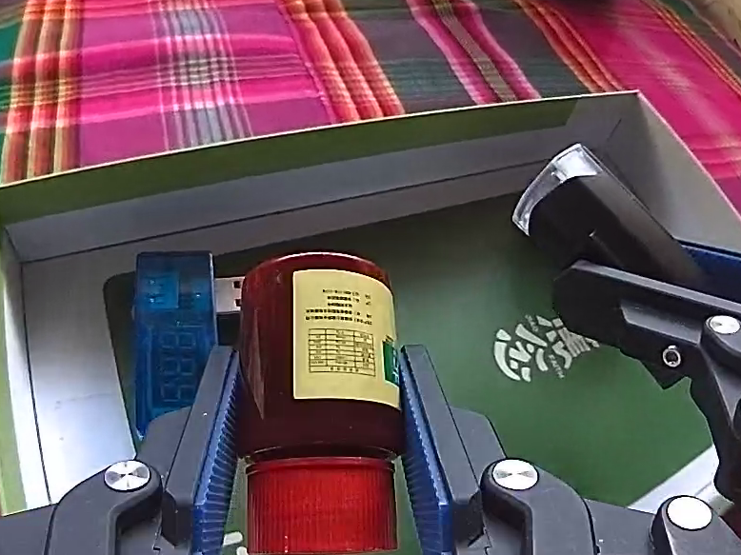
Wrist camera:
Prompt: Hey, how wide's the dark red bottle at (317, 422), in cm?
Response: Around 2.9 centimeters, I'd say.

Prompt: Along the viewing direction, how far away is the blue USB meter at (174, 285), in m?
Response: Maybe 0.153 meters.

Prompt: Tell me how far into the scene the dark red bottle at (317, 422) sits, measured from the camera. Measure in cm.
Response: Roughly 9.4 centimeters from the viewpoint.

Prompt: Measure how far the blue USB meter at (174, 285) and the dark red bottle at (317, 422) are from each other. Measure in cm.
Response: I'd say 7.2 centimeters.

